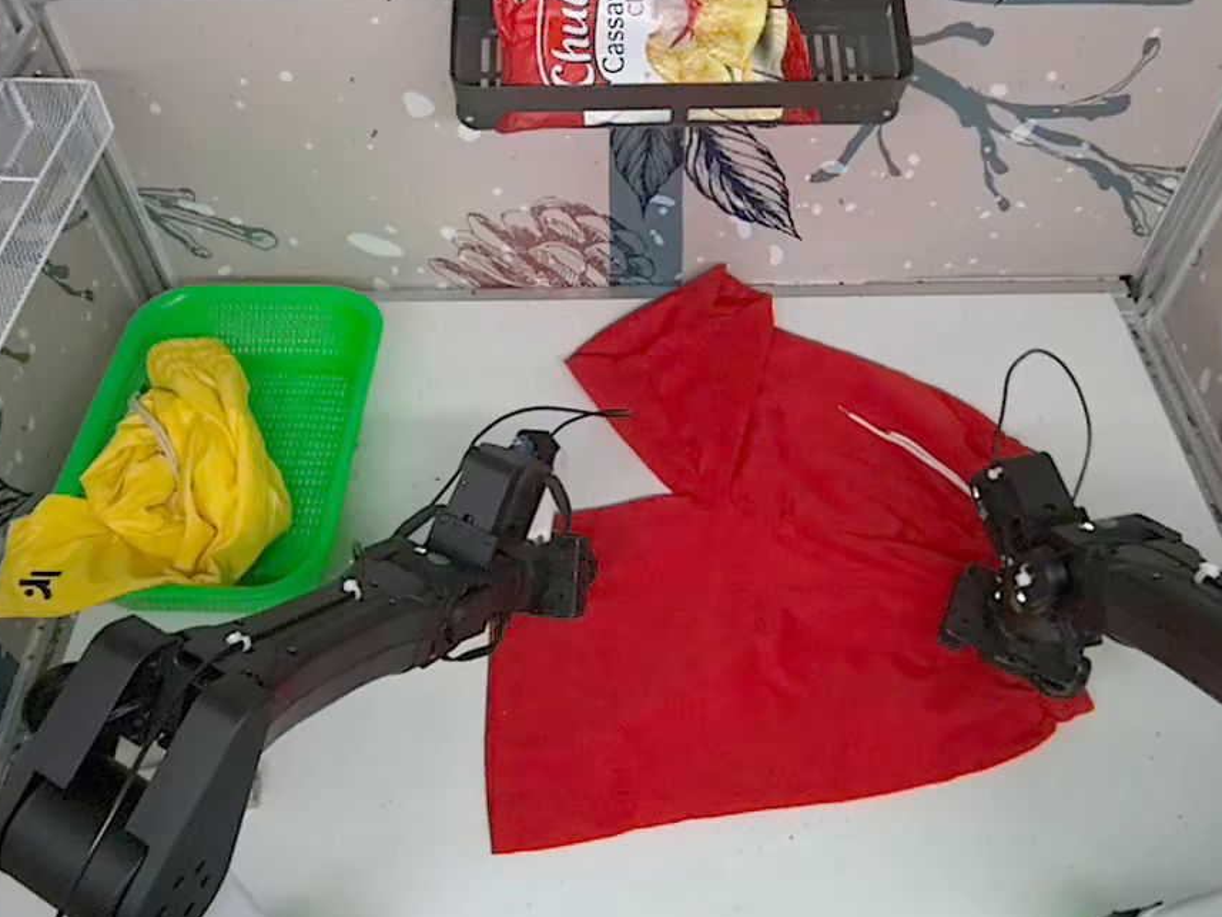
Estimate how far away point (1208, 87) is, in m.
1.072
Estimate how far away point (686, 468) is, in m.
1.039
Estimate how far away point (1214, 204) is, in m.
1.150
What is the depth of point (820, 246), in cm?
123.0
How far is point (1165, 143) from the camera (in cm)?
112.8
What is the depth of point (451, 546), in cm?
72.7
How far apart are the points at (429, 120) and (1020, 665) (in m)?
0.771
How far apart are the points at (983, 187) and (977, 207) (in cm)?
3.2
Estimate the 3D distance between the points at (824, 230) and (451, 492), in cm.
66.1
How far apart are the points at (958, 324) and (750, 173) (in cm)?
30.3
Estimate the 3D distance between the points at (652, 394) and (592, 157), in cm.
27.6
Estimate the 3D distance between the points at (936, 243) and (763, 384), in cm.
30.9
